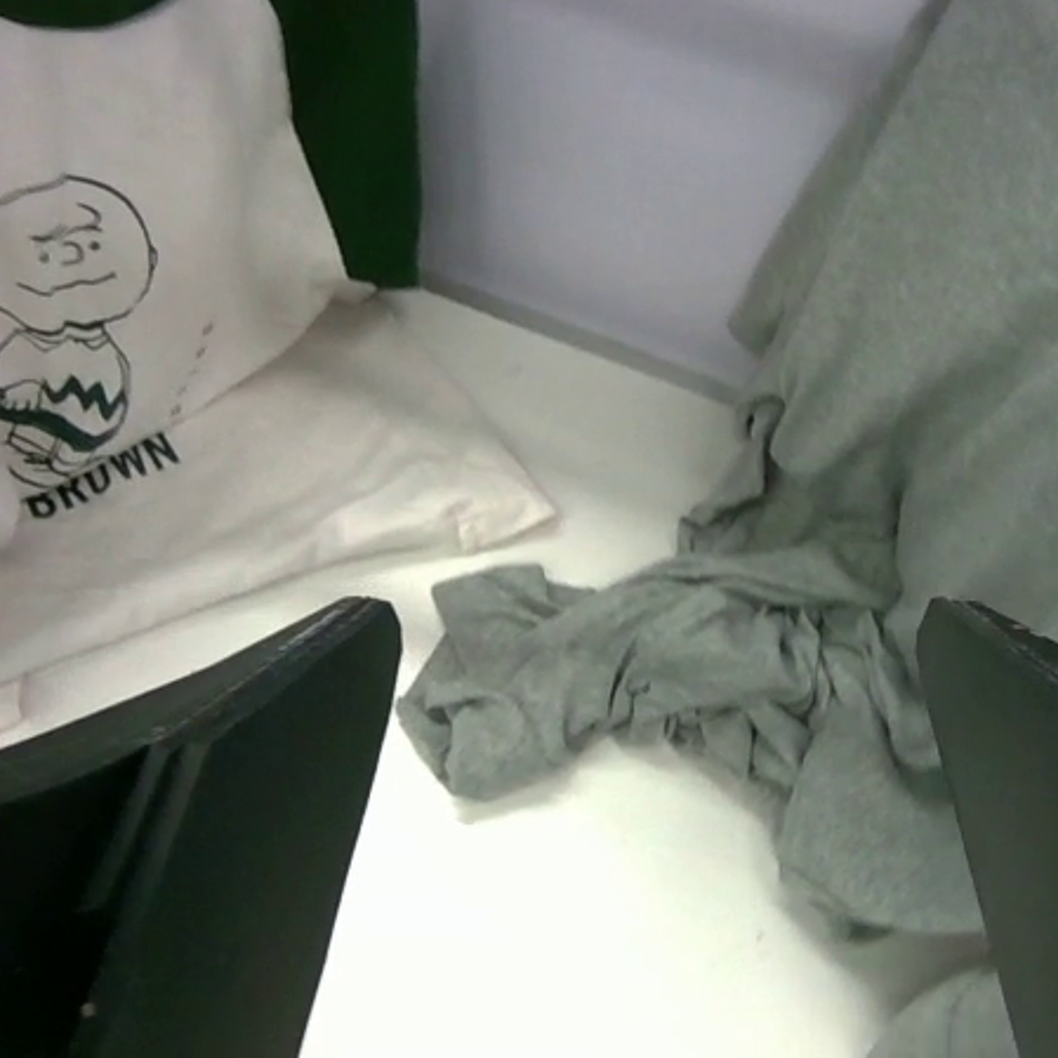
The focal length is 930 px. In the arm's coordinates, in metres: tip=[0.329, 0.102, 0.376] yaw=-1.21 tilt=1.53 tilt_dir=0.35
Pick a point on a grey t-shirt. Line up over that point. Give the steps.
Grey t-shirt: pixel (1004, 408)
Going straight down, the gripper lands at: (536, 1017)
Offset right in the picture ≈ 0.179 m
Offset up in the picture ≈ 0.207 m
Picture right, in the arm's axes = (cos(yaw), sin(yaw)) = (cos(-1.21), sin(-1.21)) = (0.353, -0.936)
Picture up, in the arm's axes = (-sin(yaw), cos(yaw)) = (0.936, 0.353)
Move = offset right × picture right + offset up × picture up = 0.179 × (0.353, -0.936) + 0.207 × (0.936, 0.353) = (0.257, -0.094) m
Goal = tip + move = (0.329, 0.102) + (0.257, -0.094) = (0.586, 0.008) m
Length of the move = √(0.257² + (-0.094)²) = 0.274 m
Lined up to begin with (within 0.02 m)? 0.274 ≥ 0.02, so no
